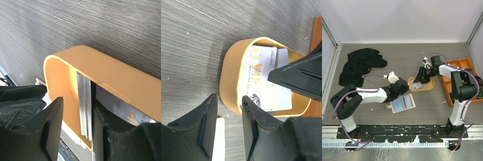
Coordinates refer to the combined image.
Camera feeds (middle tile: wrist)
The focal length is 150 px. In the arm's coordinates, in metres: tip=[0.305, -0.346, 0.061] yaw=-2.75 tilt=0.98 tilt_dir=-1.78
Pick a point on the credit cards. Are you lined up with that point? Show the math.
Credit cards: pixel (260, 80)
Where the gripper would land, going straight down: (207, 92)
Gap right in the image ~ 0.060 m
Gap up in the image ~ 0.014 m
Image right, in the arm's axes = (cos(yaw), sin(yaw)) = (cos(-2.75), sin(-2.75)) = (-0.924, -0.382)
Image up, in the arm's axes = (-sin(yaw), cos(yaw)) = (0.382, -0.924)
Move = gap right * image right + gap up * image up = 0.060 * (-0.924, -0.382) + 0.014 * (0.382, -0.924) = (-0.050, -0.036) m
Goal = tip + move = (0.305, -0.346) + (-0.050, -0.036) = (0.255, -0.382) m
Distance to move = sqrt((-0.050)**2 + (-0.036)**2) = 0.062 m
Lined up (within 0.02 m)? 0.062 >= 0.02, so no
